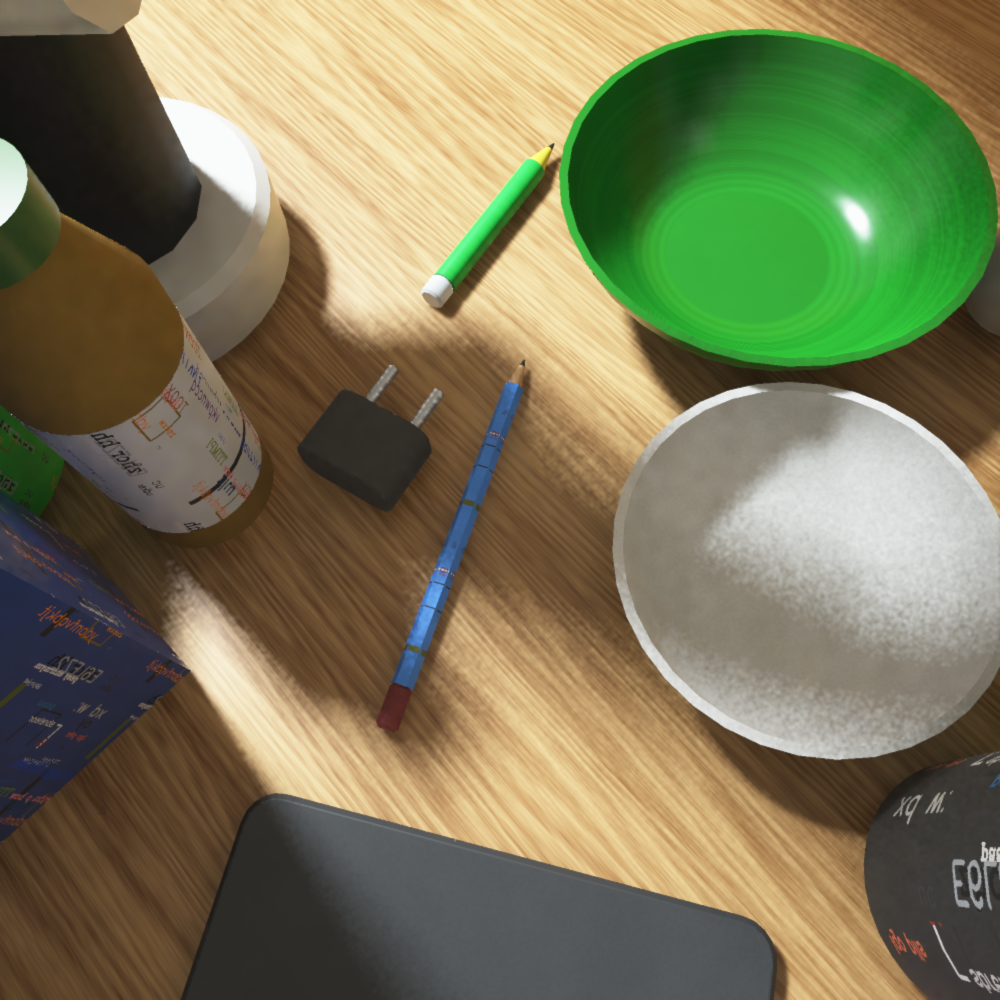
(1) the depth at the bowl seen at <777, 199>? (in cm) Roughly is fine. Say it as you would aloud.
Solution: Thirty-three centimetres.
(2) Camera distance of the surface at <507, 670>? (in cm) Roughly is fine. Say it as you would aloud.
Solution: Twenty-seven centimetres.
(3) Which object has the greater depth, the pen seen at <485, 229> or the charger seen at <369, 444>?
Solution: The pen.
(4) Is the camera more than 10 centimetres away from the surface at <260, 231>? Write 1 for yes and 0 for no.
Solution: 1
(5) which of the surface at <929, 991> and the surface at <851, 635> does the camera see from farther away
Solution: The surface at <851, 635>.
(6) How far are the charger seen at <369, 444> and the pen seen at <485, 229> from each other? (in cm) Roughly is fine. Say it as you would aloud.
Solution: Ten centimetres.
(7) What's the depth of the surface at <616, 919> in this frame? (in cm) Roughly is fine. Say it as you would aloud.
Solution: Twenty-three centimetres.
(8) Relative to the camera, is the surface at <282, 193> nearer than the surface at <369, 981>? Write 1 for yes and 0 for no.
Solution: 0
